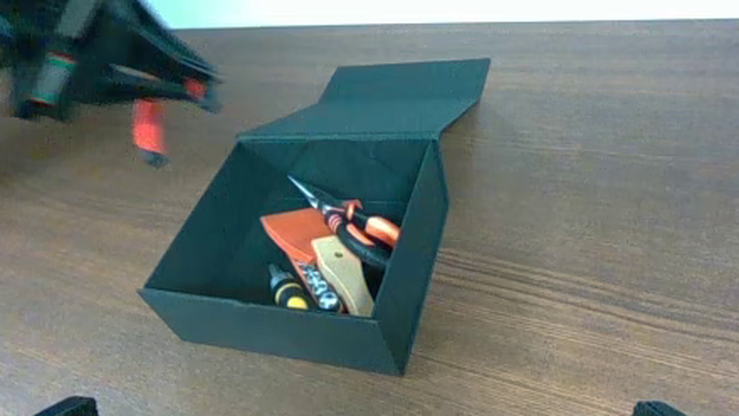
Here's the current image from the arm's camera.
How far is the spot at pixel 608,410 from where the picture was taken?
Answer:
The camera sees the spot at pixel 608,410 at a depth of 13.8 inches.
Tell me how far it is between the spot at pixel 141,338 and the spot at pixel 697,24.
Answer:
The distance from the spot at pixel 141,338 to the spot at pixel 697,24 is 26.4 inches.
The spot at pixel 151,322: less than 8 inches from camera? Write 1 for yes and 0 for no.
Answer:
0
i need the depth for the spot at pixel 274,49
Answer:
Measured from the camera, the spot at pixel 274,49 is 32.6 inches away.
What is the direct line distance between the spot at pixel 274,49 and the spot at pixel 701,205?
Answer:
The estimated distance from the spot at pixel 701,205 to the spot at pixel 274,49 is 24.1 inches.
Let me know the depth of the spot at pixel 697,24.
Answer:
In this image, the depth of the spot at pixel 697,24 is roughly 24.2 inches.
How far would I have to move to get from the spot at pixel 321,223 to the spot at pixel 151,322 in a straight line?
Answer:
A string stretched from the spot at pixel 321,223 to the spot at pixel 151,322 would measure 7.2 inches.
